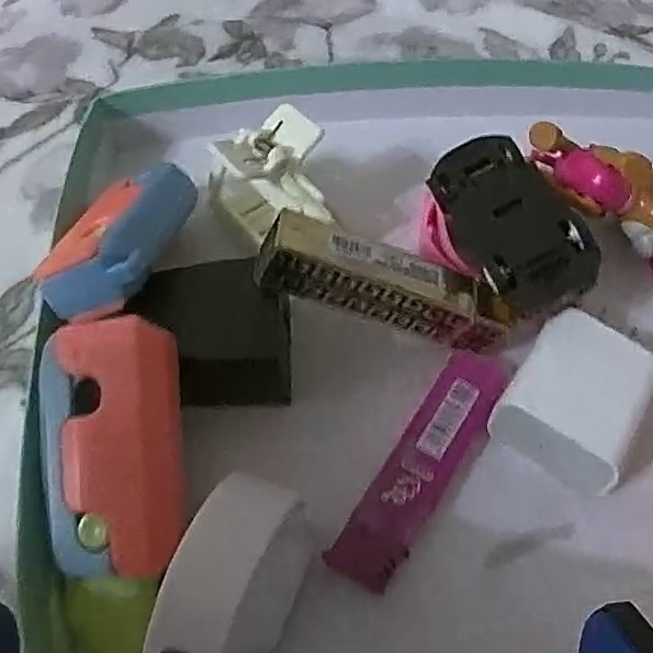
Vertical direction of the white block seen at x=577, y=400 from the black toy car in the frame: down
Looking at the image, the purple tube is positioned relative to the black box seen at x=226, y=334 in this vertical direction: down.
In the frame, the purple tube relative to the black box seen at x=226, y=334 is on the right.
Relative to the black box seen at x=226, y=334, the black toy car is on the right in the image.
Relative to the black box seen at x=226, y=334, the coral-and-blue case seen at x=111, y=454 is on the left in the image.
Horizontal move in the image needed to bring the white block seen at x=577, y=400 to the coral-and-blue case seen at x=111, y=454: left.
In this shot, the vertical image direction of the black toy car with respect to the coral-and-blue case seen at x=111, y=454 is up.
